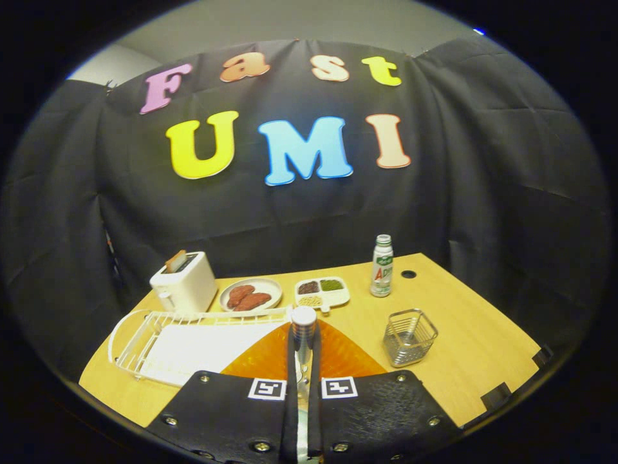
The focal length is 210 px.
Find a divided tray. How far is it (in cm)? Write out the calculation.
Pixel: (322, 292)
Edge pixels: (295, 298), (348, 291)
Size in the image = sqrt((348 - 295)^2 + (298 - 291)^2) = 53 px
Physical size: about 15.2 cm
Distance = focal length * physical size / size in the image = 210 * 15.2 / 53 = 60.2 cm
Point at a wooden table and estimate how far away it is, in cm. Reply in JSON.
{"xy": [469, 342], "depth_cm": 28.5}
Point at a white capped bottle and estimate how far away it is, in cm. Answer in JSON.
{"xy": [303, 328], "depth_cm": 10.6}
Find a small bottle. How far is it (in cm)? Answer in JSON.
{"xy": [382, 267], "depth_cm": 50.5}
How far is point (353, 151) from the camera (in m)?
0.778
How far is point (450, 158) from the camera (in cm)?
78.4
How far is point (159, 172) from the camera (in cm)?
66.9
